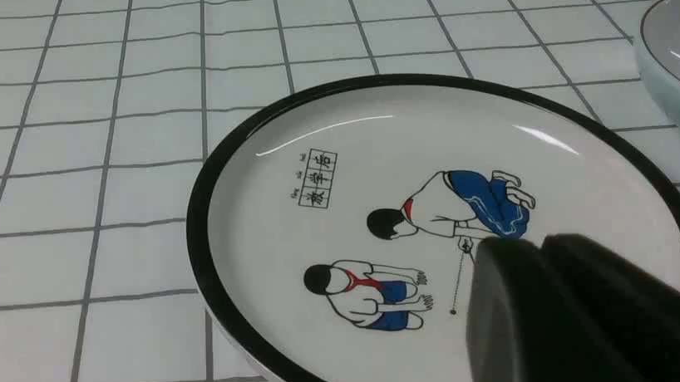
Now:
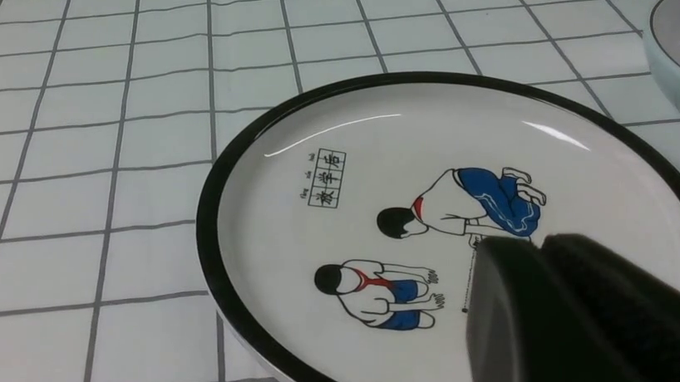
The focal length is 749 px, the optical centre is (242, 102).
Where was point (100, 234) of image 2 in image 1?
[89, 231]
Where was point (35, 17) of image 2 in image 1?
[27, 13]
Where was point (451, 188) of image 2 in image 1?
[441, 191]
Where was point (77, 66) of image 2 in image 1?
[69, 63]
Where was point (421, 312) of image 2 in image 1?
[409, 313]
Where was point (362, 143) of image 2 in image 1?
[353, 144]
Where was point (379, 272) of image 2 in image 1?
[368, 273]
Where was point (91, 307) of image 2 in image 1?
[80, 304]
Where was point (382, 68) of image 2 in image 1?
[374, 70]
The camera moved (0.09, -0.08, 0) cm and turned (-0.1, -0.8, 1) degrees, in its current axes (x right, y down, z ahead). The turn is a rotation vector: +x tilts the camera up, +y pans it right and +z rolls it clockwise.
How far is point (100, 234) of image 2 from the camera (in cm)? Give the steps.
Match in image 1: (89, 231)
Lens distortion: small
Without the rotation = (89, 231) rotated by (0.1, 0.8, -1) degrees = (102, 232)
Shift in x = 102 − 100 = 2 px, too small to triangulate
Depth by eye ≈ 31.9 cm
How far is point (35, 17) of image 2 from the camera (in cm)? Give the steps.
Match in image 1: (27, 13)
Lens distortion: small
Without the rotation = (27, 13) rotated by (0.1, 0.8, -1) degrees = (37, 16)
Shift in x = 37 − 35 = 2 px, too small to triangulate
Depth by eye ≈ 49.3 cm
